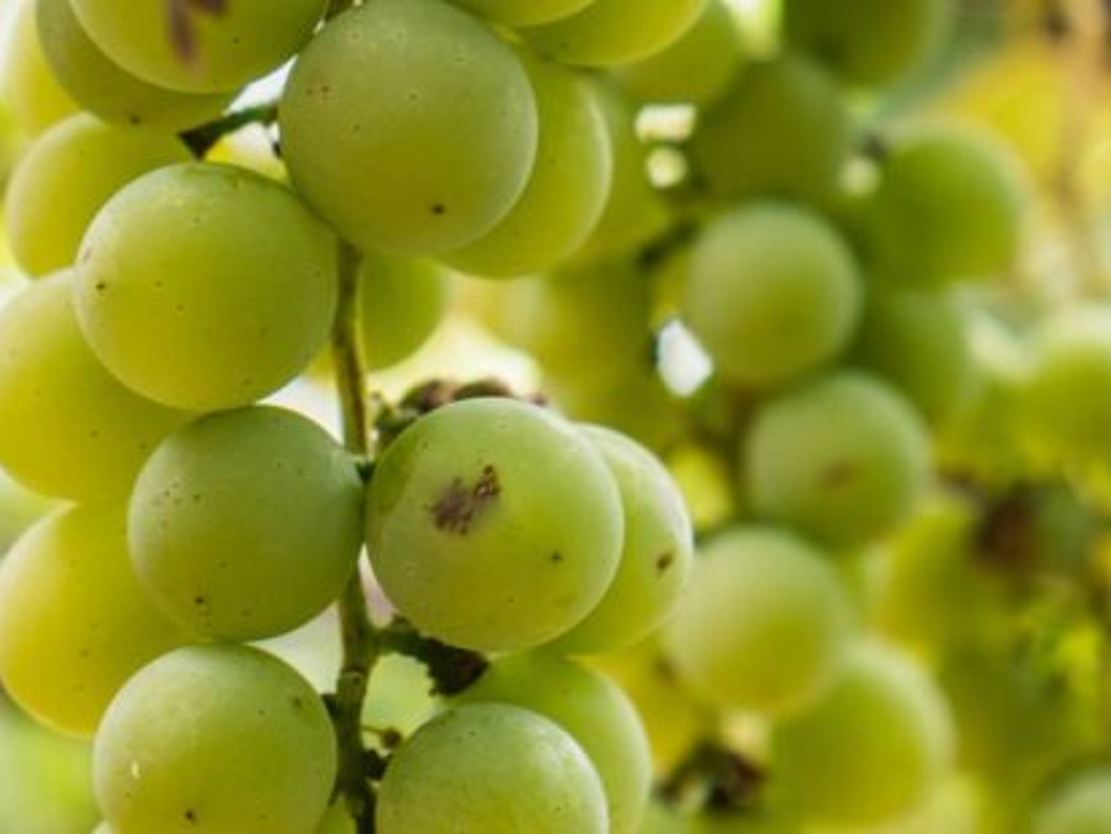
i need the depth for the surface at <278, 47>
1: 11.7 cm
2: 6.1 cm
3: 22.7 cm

3

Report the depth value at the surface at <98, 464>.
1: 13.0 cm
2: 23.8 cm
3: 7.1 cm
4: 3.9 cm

2

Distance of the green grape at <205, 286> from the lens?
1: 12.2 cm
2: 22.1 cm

2

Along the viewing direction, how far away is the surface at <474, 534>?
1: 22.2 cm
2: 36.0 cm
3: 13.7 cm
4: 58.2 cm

1

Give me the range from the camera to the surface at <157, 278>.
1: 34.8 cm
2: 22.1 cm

2

